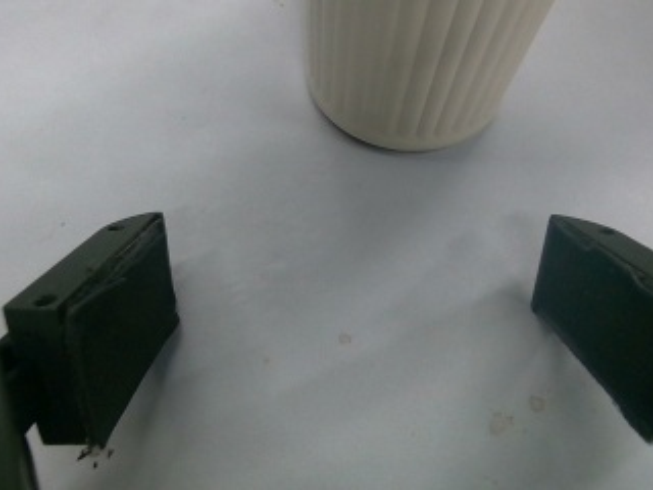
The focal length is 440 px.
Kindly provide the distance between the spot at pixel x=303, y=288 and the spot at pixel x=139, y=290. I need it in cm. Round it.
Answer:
4
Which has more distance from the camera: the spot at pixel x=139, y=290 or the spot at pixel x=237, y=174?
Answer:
spot at pixel x=237, y=174
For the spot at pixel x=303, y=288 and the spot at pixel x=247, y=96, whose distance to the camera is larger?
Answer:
spot at pixel x=247, y=96
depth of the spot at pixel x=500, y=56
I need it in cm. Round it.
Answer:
10
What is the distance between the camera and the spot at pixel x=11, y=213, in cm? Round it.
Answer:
11
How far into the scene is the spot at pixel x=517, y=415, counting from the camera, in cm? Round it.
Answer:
9
